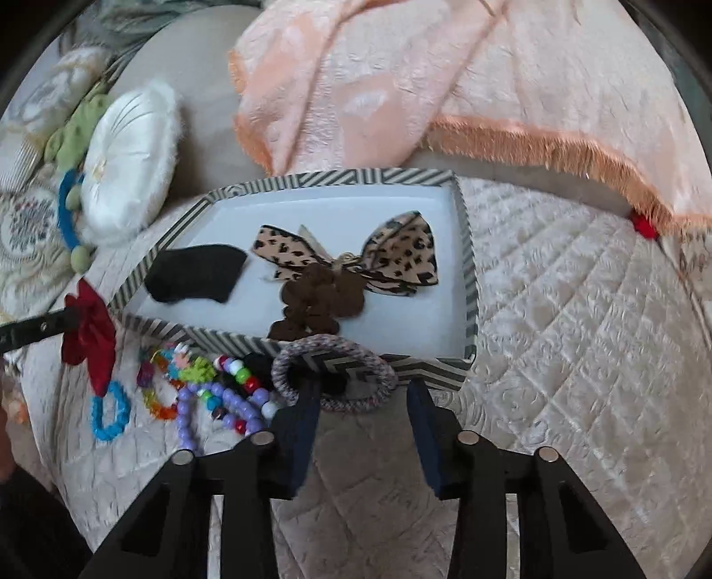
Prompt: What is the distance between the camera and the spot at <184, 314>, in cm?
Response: ~21.8 cm

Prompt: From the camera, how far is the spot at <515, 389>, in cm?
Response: ~14.1 cm

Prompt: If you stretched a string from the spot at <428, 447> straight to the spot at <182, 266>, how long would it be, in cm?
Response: ~24.5 cm

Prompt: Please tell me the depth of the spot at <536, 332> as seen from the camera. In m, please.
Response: ~0.162 m

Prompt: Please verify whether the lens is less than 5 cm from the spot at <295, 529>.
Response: No

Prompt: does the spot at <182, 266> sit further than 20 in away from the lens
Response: No

